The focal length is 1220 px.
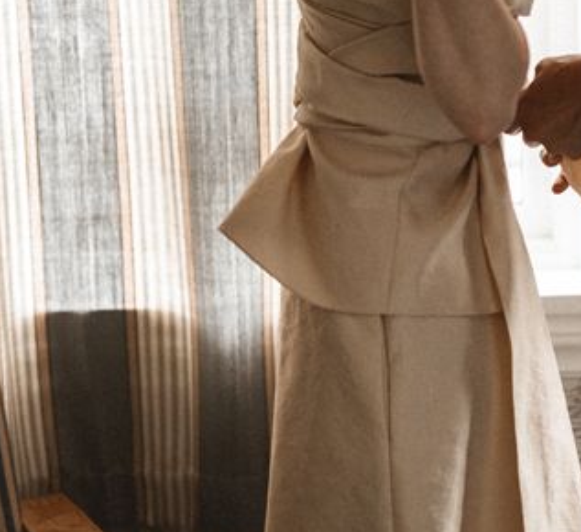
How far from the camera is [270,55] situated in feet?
5.60

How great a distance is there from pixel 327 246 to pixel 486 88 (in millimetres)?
238

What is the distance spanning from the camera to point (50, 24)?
172 centimetres

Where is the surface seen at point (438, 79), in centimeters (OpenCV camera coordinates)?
(13, -17, 109)

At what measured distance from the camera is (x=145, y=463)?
1.84 metres

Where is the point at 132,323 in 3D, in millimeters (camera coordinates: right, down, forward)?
(-229, 83, 1799)

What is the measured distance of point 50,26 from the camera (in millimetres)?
1718

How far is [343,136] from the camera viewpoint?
122 centimetres

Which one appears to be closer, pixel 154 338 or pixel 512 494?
pixel 512 494

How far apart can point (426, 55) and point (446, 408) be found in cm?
35

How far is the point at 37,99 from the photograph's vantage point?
1.74 metres

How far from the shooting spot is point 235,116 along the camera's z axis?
5.67 ft

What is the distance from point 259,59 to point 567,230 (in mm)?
614

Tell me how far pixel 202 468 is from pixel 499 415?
711 mm

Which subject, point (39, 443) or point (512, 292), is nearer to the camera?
point (512, 292)

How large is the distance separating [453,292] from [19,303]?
2.66ft

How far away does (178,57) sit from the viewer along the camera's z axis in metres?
1.71

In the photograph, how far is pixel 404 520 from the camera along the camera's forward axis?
1200 millimetres

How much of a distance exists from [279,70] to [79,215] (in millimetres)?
357

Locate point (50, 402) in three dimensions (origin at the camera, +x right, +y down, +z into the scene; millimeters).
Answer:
(-351, 198, 1829)

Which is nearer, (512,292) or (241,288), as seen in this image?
(512,292)
